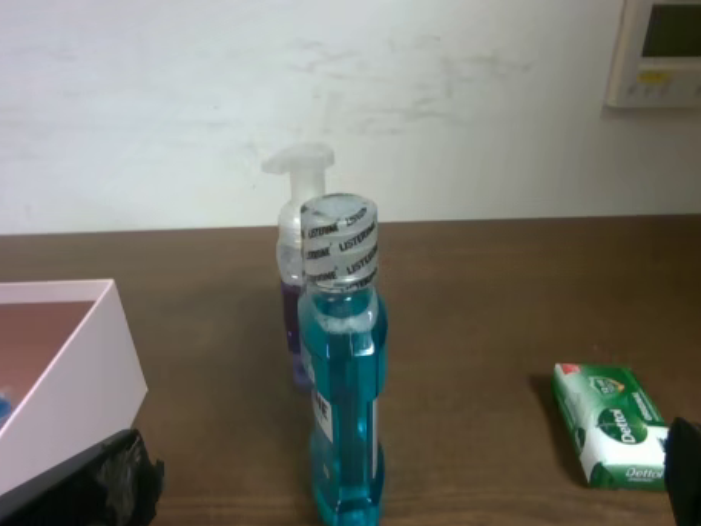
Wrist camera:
Question: A graduated filter darkens the photo progressively toward its top edge. Which of the green soap packet @ (617, 428) or the teal mouthwash bottle @ (341, 305) gets darkened more?
(a) the green soap packet
(b) the teal mouthwash bottle
Answer: (b)

Question: With scissors working up from the picture's bottom, which of the teal mouthwash bottle @ (341, 305) or the green soap packet @ (617, 428) do they reach first?
(a) the green soap packet
(b) the teal mouthwash bottle
Answer: (a)

Question: If this photo were mirrored horizontally, which would appear on the left, the green soap packet @ (617, 428) or the teal mouthwash bottle @ (341, 305)?
(a) the green soap packet
(b) the teal mouthwash bottle
Answer: (a)

Question: For a person standing opposite the camera and facing it, which side of the green soap packet @ (617, 428) is the teal mouthwash bottle @ (341, 305) on from their point of view, right or left?
(a) left
(b) right
Answer: (b)

